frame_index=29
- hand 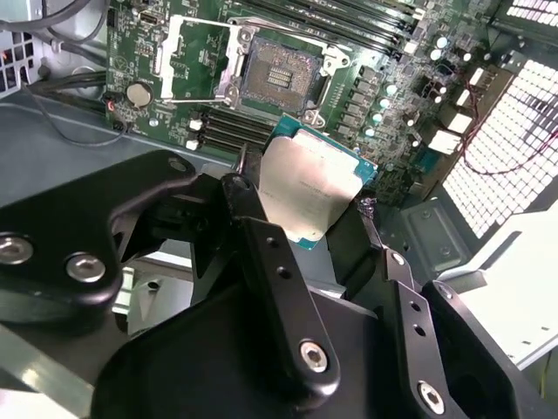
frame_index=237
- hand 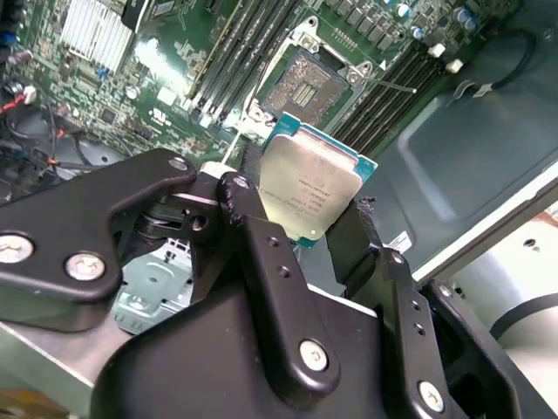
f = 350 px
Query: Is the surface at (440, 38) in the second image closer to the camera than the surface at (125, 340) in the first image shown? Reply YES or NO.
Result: NO
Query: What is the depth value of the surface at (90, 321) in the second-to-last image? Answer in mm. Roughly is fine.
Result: 61 millimeters
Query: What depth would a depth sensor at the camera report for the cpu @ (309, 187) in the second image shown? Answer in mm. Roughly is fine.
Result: 144 millimeters
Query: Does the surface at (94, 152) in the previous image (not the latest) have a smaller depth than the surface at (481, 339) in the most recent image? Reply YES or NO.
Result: NO
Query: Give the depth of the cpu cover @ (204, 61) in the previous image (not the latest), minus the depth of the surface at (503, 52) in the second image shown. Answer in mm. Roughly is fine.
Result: 43 millimeters
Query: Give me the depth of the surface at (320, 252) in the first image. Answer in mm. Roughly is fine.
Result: 275 millimeters
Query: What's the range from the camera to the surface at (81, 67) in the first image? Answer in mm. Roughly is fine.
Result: 309 millimeters
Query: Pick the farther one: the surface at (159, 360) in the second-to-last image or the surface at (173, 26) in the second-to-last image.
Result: the surface at (173, 26) in the second-to-last image
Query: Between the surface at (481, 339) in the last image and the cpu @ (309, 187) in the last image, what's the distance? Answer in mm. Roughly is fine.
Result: 79 millimeters
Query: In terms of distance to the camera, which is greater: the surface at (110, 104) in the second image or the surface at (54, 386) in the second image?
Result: the surface at (110, 104) in the second image
